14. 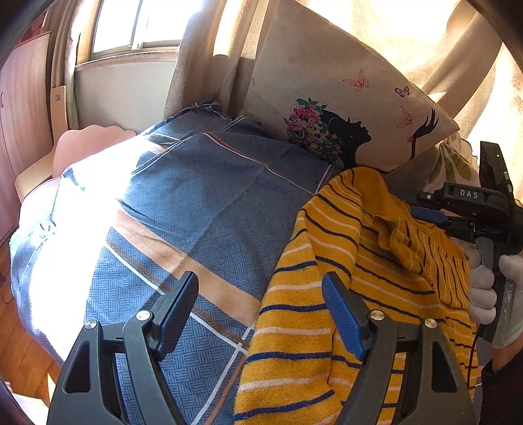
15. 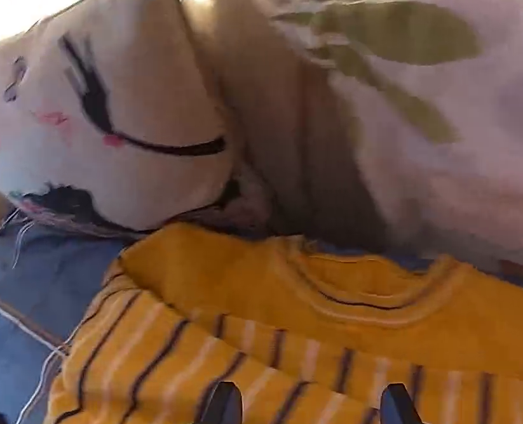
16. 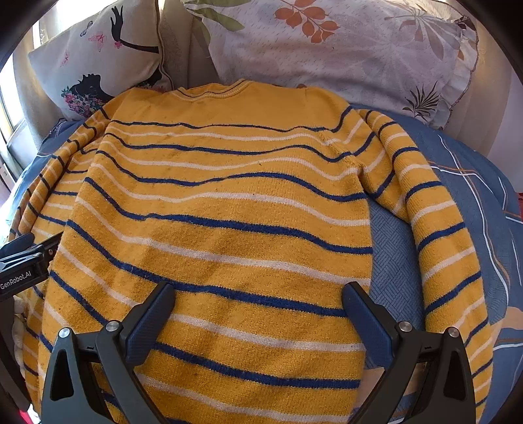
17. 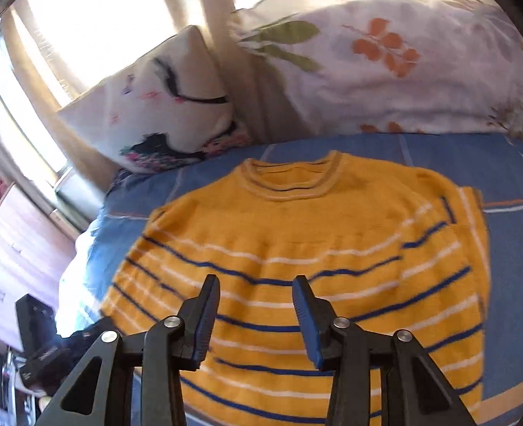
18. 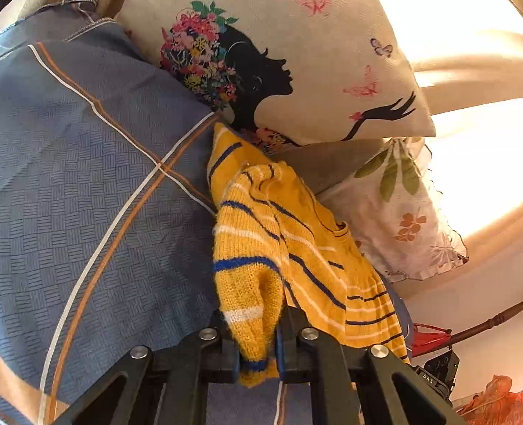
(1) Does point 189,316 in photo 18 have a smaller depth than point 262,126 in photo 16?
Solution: Yes
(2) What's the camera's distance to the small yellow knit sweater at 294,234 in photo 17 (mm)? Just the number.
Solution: 203
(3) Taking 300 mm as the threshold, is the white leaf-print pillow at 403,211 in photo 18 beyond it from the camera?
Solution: Yes
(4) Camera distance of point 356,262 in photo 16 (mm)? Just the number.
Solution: 110
